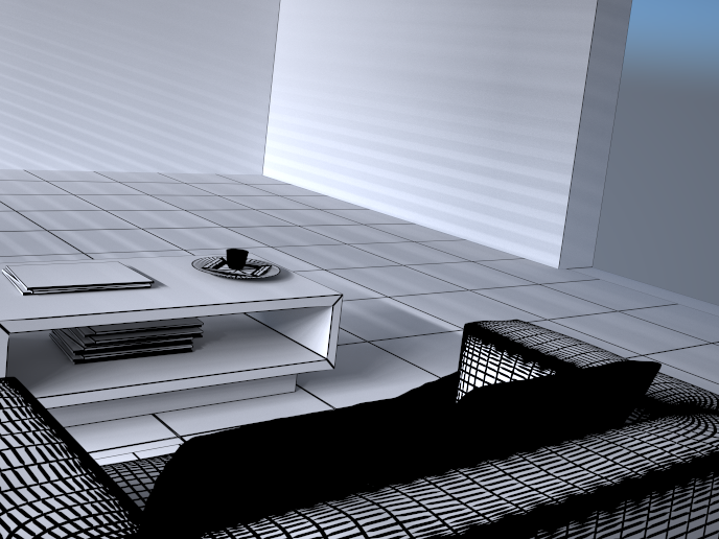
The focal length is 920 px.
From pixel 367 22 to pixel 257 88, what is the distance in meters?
1.62

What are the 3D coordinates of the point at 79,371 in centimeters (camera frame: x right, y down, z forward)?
(-89, 32, 300)

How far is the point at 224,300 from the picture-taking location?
3095mm

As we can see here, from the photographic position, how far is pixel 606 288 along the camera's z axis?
580cm

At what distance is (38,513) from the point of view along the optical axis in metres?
1.32

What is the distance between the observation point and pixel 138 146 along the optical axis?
838cm

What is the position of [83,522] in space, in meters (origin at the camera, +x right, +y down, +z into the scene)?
(-0.38, 0.34, 1.31)

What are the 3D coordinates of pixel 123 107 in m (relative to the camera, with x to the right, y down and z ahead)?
(-2.10, -1.45, 8.20)

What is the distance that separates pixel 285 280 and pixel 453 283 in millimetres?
2173

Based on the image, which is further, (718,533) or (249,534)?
(718,533)

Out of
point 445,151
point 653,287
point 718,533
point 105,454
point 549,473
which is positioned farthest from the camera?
point 445,151

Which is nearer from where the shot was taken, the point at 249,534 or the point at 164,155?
the point at 249,534

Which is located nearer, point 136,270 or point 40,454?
point 40,454

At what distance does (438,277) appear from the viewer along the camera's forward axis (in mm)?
5584

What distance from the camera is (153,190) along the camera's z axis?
753 cm

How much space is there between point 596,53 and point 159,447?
4270 mm

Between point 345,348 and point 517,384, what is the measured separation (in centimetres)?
227

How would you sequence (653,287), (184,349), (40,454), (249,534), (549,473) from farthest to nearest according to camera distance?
(653,287) → (184,349) → (549,473) → (40,454) → (249,534)

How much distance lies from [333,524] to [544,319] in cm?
367

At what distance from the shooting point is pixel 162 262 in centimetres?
351

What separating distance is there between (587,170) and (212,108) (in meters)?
3.98

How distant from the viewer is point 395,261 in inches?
232

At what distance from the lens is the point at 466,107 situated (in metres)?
6.87
